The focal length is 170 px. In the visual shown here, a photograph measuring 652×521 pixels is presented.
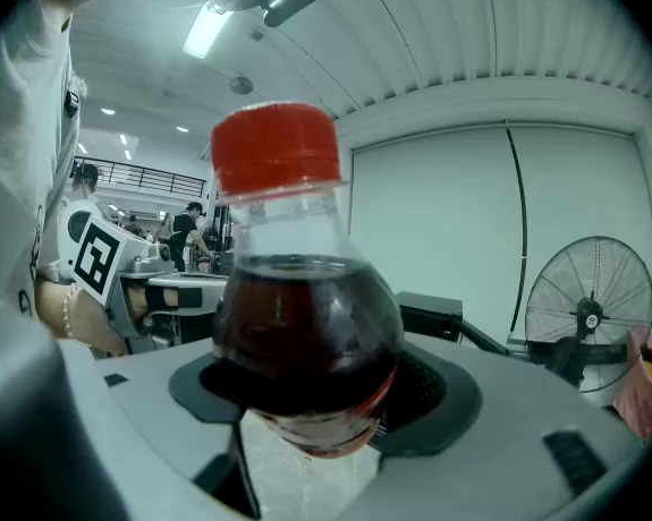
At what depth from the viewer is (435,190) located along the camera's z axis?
54.88 inches

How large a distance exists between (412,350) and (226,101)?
8.360 feet

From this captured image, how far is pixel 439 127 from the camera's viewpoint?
4.086 feet

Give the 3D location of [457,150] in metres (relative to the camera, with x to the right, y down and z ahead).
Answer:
(1.254, -1.009, 1.214)

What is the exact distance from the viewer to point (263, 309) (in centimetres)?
5.2

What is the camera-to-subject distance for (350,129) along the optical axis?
63.36 inches

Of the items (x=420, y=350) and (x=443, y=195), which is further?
(x=443, y=195)

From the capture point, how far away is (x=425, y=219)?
4.849 feet

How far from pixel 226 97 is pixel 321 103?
3.657 ft

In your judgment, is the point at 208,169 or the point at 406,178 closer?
the point at 406,178

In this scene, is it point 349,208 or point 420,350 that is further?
point 349,208

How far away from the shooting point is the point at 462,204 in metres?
1.260

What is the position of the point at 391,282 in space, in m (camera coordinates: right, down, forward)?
(0.673, 0.230, 1.711)

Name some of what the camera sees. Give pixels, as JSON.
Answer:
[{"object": "red cap", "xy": [277, 147]}]

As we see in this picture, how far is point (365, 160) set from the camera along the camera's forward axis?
182.4 centimetres

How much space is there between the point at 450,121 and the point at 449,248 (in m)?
1.213

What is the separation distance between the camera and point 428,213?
4.790 ft

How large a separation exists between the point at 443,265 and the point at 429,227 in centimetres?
37.6
